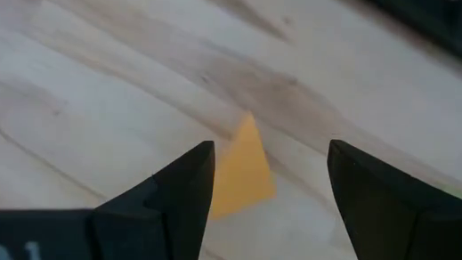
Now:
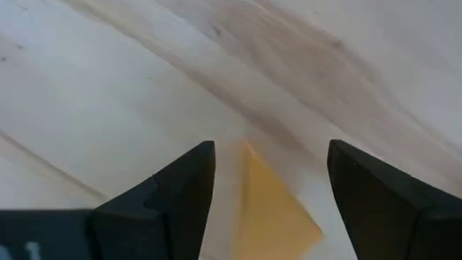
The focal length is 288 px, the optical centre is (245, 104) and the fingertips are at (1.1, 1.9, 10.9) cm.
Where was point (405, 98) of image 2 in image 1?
[349, 116]
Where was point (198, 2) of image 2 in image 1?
[190, 61]
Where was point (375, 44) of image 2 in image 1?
[321, 79]
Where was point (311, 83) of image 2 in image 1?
[276, 111]
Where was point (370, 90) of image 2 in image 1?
[322, 112]
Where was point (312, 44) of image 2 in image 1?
[274, 82]
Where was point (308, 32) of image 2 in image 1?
[270, 75]
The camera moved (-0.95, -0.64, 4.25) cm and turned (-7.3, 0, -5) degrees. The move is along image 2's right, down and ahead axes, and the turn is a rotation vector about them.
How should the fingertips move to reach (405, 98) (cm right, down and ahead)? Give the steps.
Same point in image 1: (349, 116)
Lens distortion: small
Without the rotation = (349, 116) rotated by (7.3, 0, 5) degrees = (349, 88)
Parallax in x = 349 - 405 = -56 px
Pixels from centre = 349 - 245 = 104 px
Depth = (focal length × move right - pixels from centre × move ahead) / parallax = (288 × (-0.95) - 104 × 4.25) / (-56) = (-273.6 - 442) / (-56) = -715.6 / (-56) = 12.8 cm
Right of the camera = (x - centre x) × depth / focal length = (405 - 245) × 12.8 / 288 = 7.1 cm
Down from the camera = (y - centre y) × depth / focal length = (98 - 104) × 12.8 / 288 = -0.3 cm
Offset = (right, down, depth) - fingertips = (7.1, -0.3, 12.8) - (1.1, 1.9, 10.9) = (6.0, -2.2, 1.9) cm
Between the fingers? no
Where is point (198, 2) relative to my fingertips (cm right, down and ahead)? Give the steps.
Same point in image 1: (190, 61)
Lens distortion: small
Without the rotation = (190, 61) rotated by (7.3, 0, 5) degrees = (194, 18)
Parallax in y = 18 - 2 = 16 px
Pixels from centre = 18 - 104 = -86 px
Depth = (focal length × move down - pixels from centre × move ahead) / parallax = (288 × (-0.64) - (-86) × 4.25) / 16 = (-184.32 - (-365.5)) / 16 = 181.18 / 16 = 11.3 cm
Right of the camera = (x - centre x) × depth / focal length = (198 - 245) × 11.3 / 288 = -1.8 cm
Down from the camera = (y - centre y) × depth / focal length = (2 - 104) × 11.3 / 288 = -4.0 cm
Offset = (right, down, depth) - fingertips = (-1.8, -4.0, 11.3) - (1.1, 1.9, 10.9) = (-2.9, -5.9, 0.4) cm
Between the fingers? no
